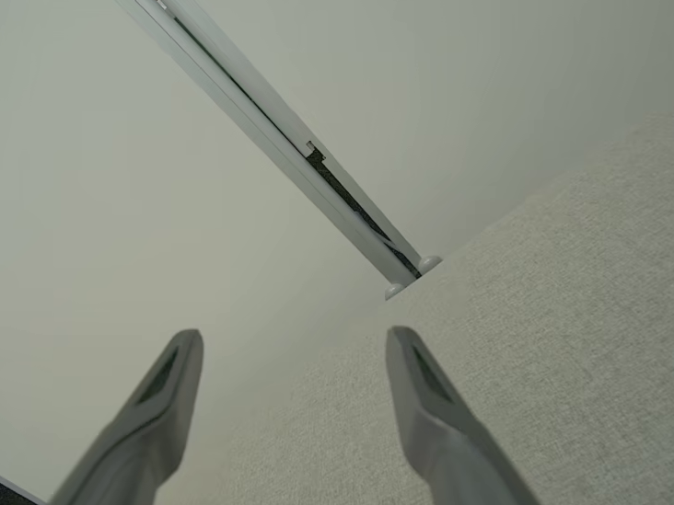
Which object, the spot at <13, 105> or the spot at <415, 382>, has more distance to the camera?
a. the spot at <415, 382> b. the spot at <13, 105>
b

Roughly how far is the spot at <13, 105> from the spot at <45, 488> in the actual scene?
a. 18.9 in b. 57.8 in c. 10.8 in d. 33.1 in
d

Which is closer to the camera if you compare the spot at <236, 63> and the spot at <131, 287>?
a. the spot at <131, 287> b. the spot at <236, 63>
b

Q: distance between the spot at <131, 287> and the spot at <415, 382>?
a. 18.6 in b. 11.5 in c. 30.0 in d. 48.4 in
c

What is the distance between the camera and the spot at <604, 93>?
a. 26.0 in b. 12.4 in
a

